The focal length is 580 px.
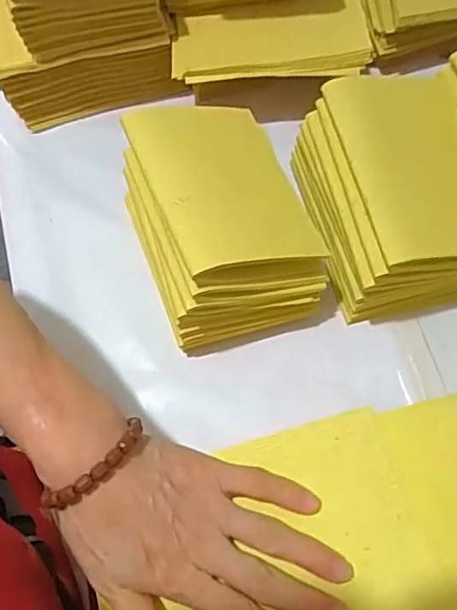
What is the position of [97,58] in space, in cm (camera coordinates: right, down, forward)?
(-11.7, -21.7, 52.4)

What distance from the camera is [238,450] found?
32.4 cm

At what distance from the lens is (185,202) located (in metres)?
0.41

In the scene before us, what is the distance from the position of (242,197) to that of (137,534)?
0.24 m

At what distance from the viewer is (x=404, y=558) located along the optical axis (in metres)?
0.30

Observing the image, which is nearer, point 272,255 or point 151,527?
point 151,527

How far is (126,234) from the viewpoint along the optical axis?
0.53 m

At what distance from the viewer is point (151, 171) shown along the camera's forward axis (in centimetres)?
42.4

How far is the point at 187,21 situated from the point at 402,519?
17.89 inches

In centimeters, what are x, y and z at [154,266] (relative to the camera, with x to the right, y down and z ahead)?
(-5.7, -2.8, 44.3)

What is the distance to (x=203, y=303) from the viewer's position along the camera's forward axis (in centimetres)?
40.7

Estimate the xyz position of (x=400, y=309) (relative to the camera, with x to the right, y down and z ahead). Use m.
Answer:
(0.141, 0.005, 0.498)

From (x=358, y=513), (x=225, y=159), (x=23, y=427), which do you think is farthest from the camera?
(x=225, y=159)

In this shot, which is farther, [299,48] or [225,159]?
[299,48]

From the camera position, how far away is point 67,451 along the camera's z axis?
0.897 feet

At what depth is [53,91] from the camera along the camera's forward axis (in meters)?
0.54

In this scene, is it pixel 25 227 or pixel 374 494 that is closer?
pixel 374 494

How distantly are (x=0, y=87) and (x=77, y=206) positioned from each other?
123mm

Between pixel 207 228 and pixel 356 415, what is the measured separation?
0.520 feet

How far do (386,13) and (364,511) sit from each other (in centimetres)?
45.1

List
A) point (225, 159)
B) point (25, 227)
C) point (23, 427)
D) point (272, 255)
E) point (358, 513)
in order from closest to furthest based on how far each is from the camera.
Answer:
point (23, 427), point (358, 513), point (272, 255), point (225, 159), point (25, 227)

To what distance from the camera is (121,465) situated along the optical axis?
28.1 centimetres

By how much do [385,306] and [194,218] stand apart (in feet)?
0.61
